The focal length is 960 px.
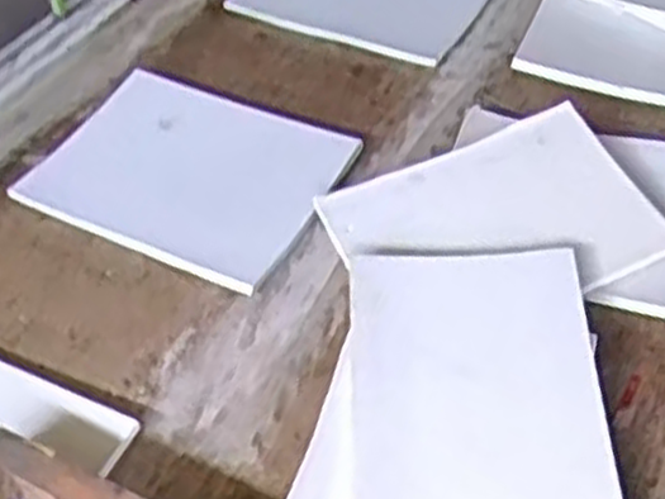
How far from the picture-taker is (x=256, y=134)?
946 millimetres

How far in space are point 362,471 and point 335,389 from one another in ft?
0.24

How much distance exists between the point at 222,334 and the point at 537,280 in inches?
10.32

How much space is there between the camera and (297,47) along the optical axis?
107.3 cm

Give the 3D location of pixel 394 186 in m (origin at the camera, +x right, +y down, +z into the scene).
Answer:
(0.055, -0.056, 0.858)

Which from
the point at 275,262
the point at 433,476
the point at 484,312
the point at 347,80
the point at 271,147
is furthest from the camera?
the point at 347,80

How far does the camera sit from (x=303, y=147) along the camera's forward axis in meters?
0.94

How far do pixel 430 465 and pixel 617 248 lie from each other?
28.3 cm

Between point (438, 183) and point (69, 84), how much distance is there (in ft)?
1.33

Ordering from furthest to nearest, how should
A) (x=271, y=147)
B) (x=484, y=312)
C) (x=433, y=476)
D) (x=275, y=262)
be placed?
1. (x=271, y=147)
2. (x=275, y=262)
3. (x=484, y=312)
4. (x=433, y=476)

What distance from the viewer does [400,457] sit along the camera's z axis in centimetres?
68.7

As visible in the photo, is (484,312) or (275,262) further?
(275,262)

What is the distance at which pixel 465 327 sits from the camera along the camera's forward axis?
755 mm

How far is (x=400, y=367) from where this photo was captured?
737 millimetres

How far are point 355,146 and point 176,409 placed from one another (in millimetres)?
326

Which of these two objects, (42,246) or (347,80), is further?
(347,80)

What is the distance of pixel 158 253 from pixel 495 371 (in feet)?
1.03

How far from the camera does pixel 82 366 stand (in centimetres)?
77.1

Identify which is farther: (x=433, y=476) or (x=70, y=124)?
(x=70, y=124)

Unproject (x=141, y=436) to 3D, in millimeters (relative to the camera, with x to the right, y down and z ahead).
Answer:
(-146, 142, 731)

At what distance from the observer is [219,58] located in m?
1.07

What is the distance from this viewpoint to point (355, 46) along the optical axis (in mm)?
1054

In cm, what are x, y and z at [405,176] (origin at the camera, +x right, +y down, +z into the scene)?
(6.5, -6.5, 85.7)
